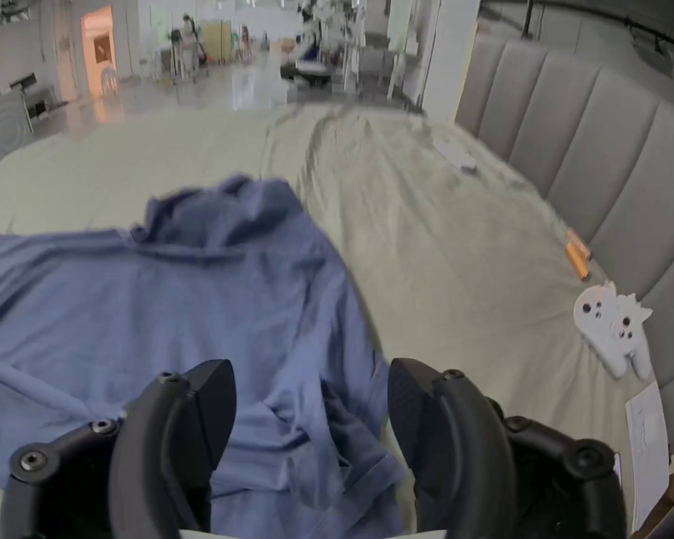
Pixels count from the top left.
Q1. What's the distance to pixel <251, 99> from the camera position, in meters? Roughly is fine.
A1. 2.56 meters

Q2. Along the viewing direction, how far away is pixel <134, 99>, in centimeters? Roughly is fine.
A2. 282 centimeters

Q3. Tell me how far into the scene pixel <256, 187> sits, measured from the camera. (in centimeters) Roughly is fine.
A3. 30 centimeters

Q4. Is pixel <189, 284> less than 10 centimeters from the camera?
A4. no

